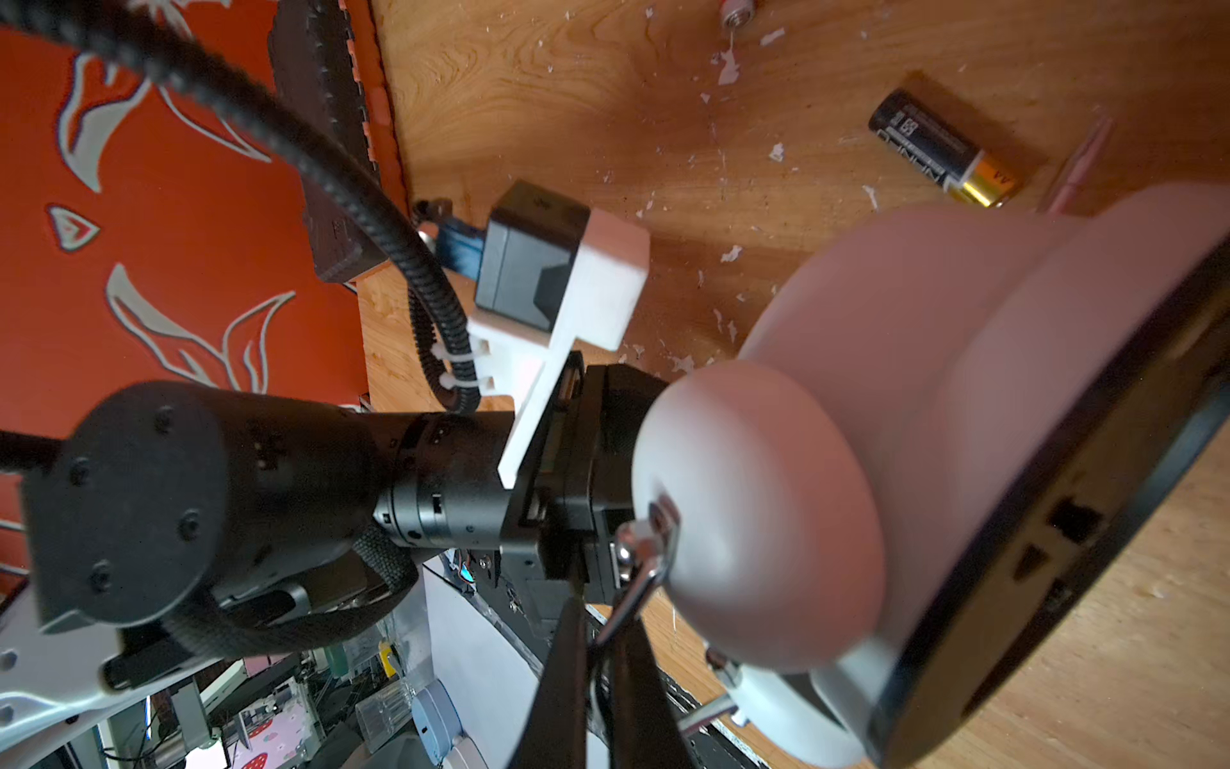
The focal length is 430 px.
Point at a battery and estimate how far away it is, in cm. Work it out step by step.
Location: (963, 169)
Opposite edges: (879, 106), (1005, 201)
Span in pixels = sqrt((1005 - 879)**2 + (201 - 106)**2) = 158 px
Real span ~ 4.9 cm
Depth = focal length * real span / span in pixels = 430 * 4.9 / 158 = 13.3 cm
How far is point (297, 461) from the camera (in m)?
0.138
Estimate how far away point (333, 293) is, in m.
0.647
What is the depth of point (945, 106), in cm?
14.8
